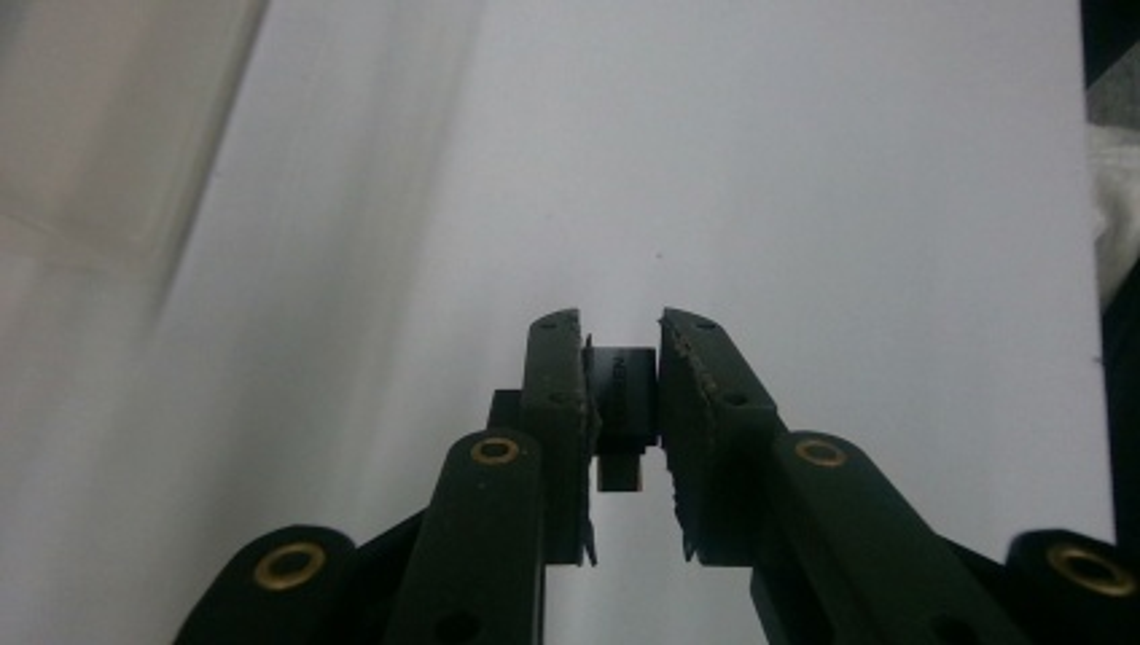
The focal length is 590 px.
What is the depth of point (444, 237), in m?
0.167
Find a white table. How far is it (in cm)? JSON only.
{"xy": [751, 162], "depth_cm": 17.9}
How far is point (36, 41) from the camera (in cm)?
17.5
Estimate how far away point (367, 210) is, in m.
0.168
